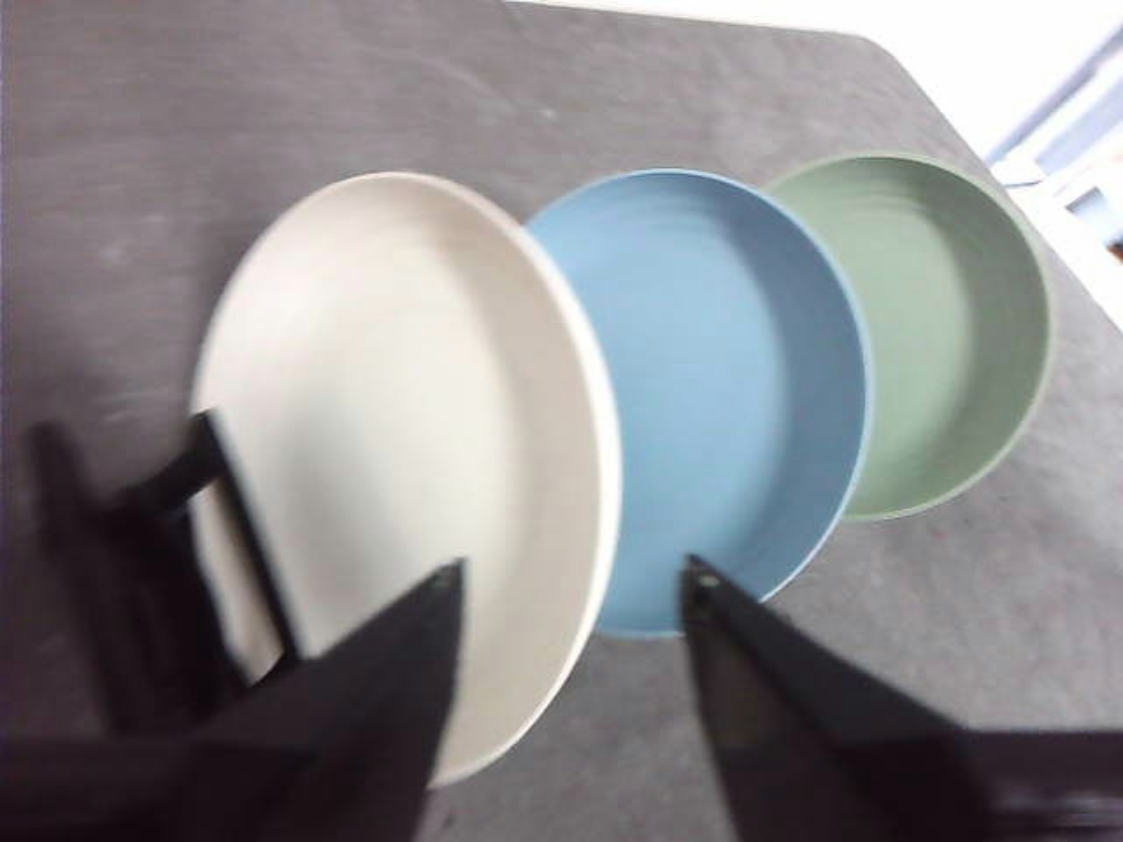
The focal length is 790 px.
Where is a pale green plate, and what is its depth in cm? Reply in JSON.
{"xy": [941, 264], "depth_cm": 43.2}
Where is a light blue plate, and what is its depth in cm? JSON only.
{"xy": [727, 323], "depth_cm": 35.3}
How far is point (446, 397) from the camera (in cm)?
28.4
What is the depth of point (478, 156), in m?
0.56
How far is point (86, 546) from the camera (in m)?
0.29
